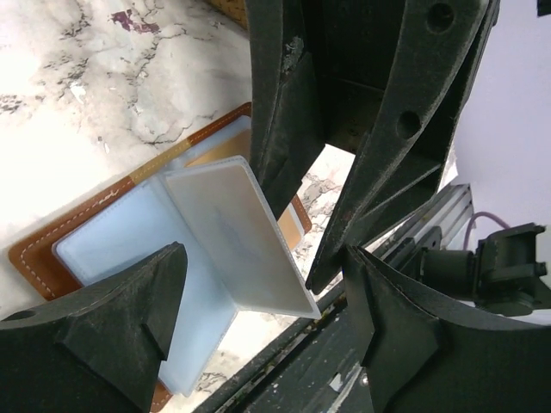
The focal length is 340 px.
the brown leather cover at <31, 255> offset from gripper (L/R):
Left: 8.9 centimetres.
lens-to-brown leather cover at <31, 255> distance:
12.9 centimetres.
